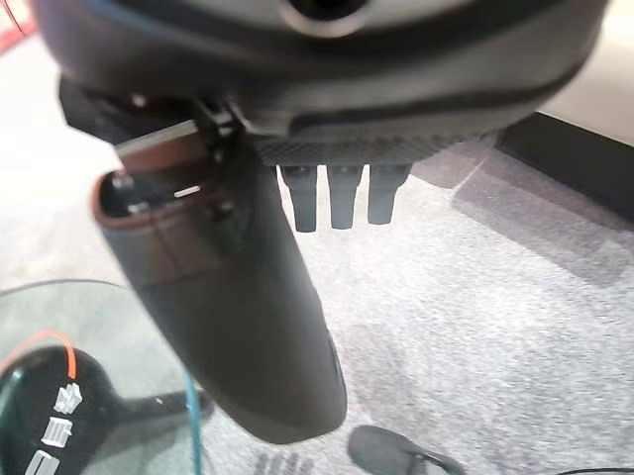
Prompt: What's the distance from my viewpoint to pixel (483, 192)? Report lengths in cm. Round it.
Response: 70 centimetres

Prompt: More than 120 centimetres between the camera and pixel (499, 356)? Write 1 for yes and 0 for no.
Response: 0

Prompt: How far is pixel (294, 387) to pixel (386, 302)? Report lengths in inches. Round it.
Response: 22 inches

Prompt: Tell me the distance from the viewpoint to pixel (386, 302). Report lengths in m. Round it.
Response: 0.62 metres

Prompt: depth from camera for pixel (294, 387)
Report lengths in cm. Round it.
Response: 8 centimetres

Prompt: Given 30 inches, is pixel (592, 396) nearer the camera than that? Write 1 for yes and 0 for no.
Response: 1

